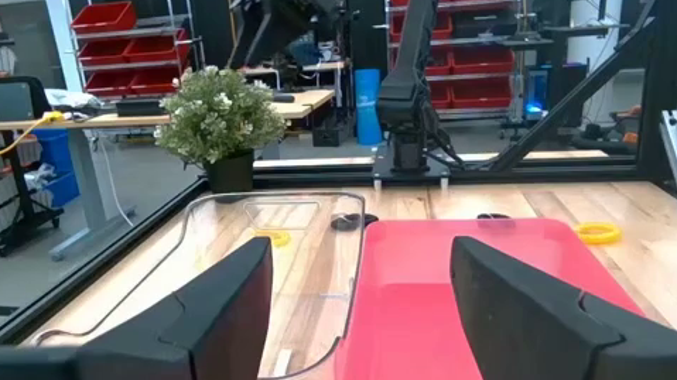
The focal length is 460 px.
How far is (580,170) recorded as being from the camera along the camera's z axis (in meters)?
0.748

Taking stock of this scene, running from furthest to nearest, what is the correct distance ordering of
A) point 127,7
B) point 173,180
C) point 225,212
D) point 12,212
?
point 127,7, point 173,180, point 12,212, point 225,212

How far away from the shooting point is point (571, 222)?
23.78 inches

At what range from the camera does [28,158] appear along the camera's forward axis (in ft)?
9.861

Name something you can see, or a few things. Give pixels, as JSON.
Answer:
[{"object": "trays", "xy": [361, 254]}]

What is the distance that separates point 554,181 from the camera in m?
0.753

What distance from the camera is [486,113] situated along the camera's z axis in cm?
439.7

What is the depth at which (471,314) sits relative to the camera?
3.78 inches

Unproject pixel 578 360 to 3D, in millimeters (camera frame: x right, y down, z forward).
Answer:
(33, 23, 64)

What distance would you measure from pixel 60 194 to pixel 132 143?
1.542m

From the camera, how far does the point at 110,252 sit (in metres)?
0.582

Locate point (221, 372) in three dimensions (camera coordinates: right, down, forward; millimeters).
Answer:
(-18, 28, 69)

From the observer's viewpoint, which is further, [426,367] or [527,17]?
[527,17]

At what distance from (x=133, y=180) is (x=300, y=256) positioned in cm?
356.3

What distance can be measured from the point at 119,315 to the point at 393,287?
0.934 ft

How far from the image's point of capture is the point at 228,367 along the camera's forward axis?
0.072m

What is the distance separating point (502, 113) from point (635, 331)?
4.614 metres

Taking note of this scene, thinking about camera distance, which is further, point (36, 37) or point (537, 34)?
point (36, 37)
